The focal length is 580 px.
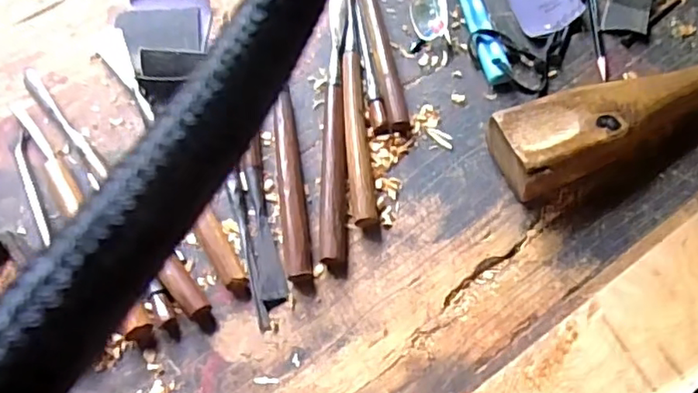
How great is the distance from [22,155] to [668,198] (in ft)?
1.696

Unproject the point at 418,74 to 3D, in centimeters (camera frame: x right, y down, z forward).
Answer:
(6.3, -10.6, 51.3)

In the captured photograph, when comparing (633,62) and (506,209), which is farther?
(633,62)

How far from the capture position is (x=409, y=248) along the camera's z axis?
443mm

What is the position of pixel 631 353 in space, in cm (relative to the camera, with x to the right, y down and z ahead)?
(17.2, 9.5, 32.7)

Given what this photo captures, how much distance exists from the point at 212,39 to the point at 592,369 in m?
0.421

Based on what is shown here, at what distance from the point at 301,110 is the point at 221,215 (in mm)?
112

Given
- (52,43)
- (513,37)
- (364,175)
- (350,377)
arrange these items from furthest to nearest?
(52,43) > (513,37) > (364,175) > (350,377)

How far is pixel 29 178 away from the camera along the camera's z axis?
50.4 cm

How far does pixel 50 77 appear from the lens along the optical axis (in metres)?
0.545

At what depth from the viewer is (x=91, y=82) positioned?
1.771 feet

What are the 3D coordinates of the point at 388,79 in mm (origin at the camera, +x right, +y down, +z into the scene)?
(36, -97, 496)

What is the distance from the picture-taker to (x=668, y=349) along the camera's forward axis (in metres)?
0.324

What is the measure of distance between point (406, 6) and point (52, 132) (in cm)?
31.4

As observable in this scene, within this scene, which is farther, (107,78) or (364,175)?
(107,78)

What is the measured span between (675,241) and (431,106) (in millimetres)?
227

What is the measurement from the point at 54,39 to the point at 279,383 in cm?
36.6

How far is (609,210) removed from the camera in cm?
43.8

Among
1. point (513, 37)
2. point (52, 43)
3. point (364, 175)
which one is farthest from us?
point (52, 43)

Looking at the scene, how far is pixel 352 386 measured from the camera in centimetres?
40.6

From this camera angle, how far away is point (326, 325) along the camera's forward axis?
426 mm

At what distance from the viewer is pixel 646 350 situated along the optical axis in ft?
1.072

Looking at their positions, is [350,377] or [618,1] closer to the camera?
[350,377]
